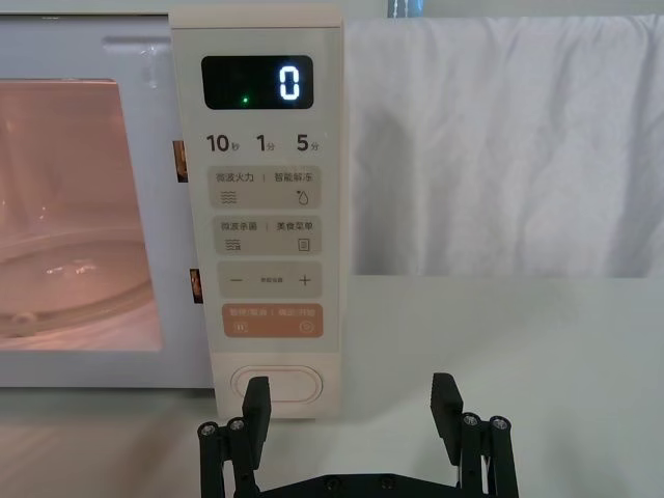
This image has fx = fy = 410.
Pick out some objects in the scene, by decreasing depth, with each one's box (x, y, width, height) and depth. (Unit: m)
- white cloth curtain: [345, 17, 319, 260]; 0.546 m
- white microwave oven: [0, 5, 345, 411]; 0.220 m

